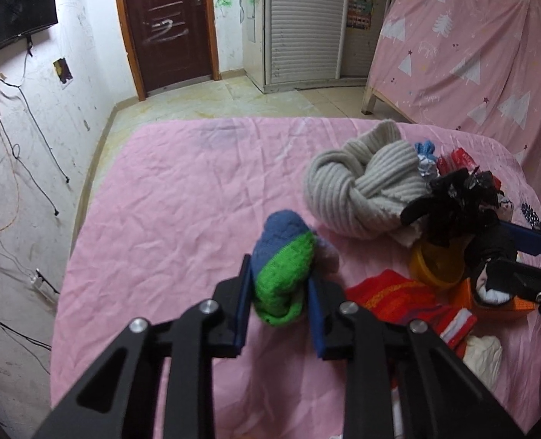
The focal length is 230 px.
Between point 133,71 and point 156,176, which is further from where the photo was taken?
point 133,71

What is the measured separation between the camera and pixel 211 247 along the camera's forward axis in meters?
0.15

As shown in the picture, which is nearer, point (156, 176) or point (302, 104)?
point (156, 176)

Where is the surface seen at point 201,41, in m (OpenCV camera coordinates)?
(-0.701, -1.737, 1.715)

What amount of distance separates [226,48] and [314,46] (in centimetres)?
90.1

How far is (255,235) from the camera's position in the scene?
15.3 centimetres

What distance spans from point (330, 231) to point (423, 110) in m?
1.50

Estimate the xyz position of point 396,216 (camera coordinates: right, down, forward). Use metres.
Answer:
(0.073, -0.001, 0.121)

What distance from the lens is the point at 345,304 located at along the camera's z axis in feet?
0.26

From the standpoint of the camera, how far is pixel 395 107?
1333mm

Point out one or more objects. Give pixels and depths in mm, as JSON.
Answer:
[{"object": "pink-sheeted bed", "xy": [169, 213], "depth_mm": 163}, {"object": "grey knit", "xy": [357, 187], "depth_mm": 133}, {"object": "blue-green sock", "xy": [280, 269], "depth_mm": 95}]

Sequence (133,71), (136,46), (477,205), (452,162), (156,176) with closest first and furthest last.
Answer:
1. (477,205)
2. (452,162)
3. (156,176)
4. (136,46)
5. (133,71)

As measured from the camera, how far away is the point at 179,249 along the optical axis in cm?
14.6

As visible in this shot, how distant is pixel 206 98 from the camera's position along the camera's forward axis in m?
1.83

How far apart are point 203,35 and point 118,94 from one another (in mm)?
1051

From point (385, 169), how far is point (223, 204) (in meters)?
0.11

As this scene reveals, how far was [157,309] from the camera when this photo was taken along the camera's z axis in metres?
0.12

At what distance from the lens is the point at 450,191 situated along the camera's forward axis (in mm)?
90
